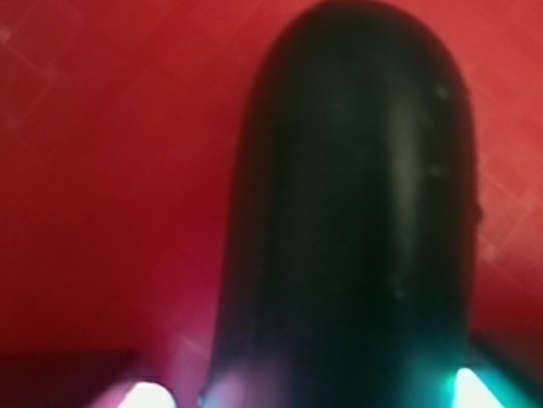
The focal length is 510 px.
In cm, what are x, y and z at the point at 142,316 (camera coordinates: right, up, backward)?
(-2.1, -1.8, -8.1)

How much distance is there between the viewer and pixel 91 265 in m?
0.08

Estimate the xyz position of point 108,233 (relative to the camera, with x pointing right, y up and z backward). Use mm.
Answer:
(-26, -5, -81)

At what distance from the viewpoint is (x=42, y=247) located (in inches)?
3.18

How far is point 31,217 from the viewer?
8.1 centimetres

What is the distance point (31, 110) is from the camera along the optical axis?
0.08 meters

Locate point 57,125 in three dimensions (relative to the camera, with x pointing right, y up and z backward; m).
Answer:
(-0.034, 0.012, -0.080)

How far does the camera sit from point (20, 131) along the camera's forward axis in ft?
0.26

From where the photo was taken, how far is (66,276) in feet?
0.27

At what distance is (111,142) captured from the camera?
0.08 meters

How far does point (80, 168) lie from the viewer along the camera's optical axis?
80 mm

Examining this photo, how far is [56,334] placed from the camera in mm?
81
